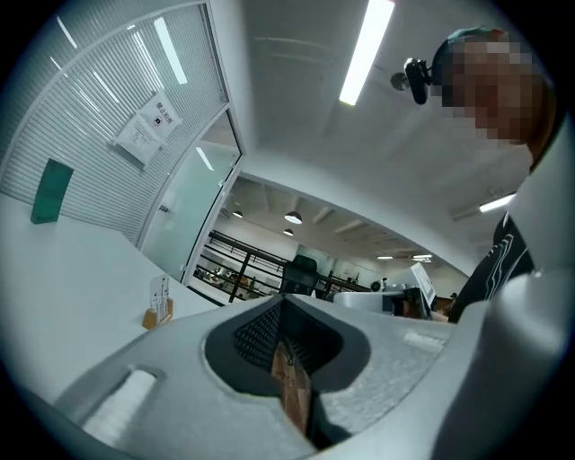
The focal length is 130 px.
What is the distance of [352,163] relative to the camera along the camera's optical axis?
2.430 metres

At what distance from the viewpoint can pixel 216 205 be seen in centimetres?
191.1

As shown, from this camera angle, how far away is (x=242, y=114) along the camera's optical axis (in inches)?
58.71

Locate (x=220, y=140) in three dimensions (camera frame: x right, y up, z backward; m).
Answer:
(-0.866, 1.172, -1.536)

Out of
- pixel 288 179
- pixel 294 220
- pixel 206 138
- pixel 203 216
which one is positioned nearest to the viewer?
pixel 206 138

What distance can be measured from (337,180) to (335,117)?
4.026ft

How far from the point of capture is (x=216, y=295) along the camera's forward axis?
75.93 inches

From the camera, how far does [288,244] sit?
4.935 meters

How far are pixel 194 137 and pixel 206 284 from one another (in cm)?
218.0

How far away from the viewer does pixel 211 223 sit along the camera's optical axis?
6.262ft

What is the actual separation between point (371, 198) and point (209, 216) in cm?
280.9

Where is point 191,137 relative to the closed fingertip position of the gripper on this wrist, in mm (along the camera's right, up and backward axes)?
(-892, 907, -885)

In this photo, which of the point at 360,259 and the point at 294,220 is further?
the point at 360,259

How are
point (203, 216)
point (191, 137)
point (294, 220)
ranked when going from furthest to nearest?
point (294, 220) > point (203, 216) > point (191, 137)

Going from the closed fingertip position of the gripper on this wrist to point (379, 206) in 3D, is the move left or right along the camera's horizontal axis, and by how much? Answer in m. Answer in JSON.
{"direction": "right", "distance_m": 1.788}

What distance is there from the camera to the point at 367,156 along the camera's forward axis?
250.0cm

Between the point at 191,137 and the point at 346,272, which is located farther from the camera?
the point at 346,272

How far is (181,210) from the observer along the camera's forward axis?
1784mm

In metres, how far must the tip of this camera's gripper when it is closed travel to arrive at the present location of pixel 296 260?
1.801

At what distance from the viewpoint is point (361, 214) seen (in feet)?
7.204

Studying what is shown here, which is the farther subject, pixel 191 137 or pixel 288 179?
pixel 288 179

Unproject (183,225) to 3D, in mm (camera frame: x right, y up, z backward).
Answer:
(-1511, 28, -1749)

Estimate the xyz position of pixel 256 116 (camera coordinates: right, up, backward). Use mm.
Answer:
(-467, 1816, -1818)

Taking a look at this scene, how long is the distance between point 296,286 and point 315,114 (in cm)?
293.7

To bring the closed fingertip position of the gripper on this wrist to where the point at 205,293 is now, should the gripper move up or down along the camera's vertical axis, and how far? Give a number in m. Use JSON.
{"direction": "down", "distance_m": 0.968}

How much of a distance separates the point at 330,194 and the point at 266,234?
3191 millimetres

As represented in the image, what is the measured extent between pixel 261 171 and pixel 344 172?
1.538 metres
